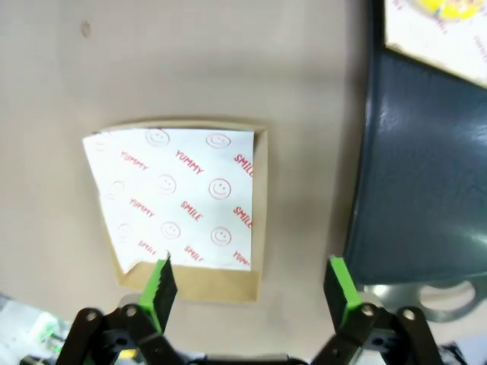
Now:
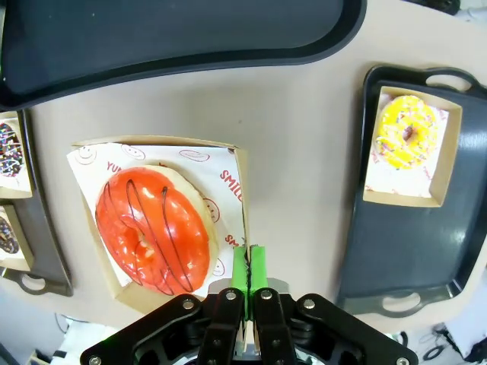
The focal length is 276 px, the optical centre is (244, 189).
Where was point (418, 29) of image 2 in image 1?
out of view
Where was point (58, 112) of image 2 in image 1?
out of view
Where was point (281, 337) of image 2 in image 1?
on the gripper
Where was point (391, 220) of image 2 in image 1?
[438, 126]
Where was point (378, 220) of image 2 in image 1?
[416, 123]
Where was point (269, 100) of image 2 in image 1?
out of view
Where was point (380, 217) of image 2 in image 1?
[420, 116]
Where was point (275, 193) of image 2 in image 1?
[218, 54]
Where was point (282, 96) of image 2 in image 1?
out of view
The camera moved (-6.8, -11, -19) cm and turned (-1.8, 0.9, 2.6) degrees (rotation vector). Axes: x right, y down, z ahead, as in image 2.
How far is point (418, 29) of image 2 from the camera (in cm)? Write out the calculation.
Same point in image 1: out of view, so can't triangulate
Depth by eye ≈ 27.7 cm
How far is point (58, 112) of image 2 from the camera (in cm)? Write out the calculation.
Same point in image 1: out of view, so can't triangulate
Depth by eye ≈ 34.2 cm
